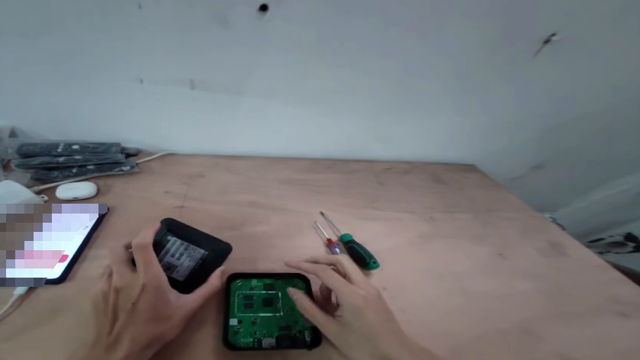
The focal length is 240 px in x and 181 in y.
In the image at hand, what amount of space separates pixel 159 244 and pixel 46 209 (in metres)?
0.294

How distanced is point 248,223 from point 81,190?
11.30 inches

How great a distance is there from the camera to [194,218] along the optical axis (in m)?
0.352

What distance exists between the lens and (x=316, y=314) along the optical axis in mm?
231

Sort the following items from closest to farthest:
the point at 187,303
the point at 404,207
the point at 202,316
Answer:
1. the point at 187,303
2. the point at 202,316
3. the point at 404,207

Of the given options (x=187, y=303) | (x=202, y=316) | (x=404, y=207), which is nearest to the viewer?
(x=187, y=303)

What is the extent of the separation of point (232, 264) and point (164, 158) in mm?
355

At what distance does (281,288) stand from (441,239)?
318 mm

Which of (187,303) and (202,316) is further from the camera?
(202,316)

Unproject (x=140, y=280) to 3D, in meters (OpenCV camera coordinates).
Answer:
(-0.168, 0.123, 0.177)

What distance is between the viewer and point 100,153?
15.14 inches

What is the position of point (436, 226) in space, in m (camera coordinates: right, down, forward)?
(0.209, 0.118, 0.504)

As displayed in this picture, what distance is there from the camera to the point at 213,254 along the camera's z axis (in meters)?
0.254

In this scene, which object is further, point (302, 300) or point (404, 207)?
point (404, 207)

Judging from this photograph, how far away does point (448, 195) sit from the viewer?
2.019 ft

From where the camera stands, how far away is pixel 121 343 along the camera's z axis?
14.6 cm

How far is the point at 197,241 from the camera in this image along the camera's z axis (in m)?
0.256

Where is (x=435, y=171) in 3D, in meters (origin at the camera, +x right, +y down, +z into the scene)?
(0.271, -0.020, 0.702)

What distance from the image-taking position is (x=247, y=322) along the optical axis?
0.237 m

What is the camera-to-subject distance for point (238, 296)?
258 millimetres

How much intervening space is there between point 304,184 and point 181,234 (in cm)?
29.8

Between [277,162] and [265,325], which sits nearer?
[265,325]

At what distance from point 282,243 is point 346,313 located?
16.4 cm
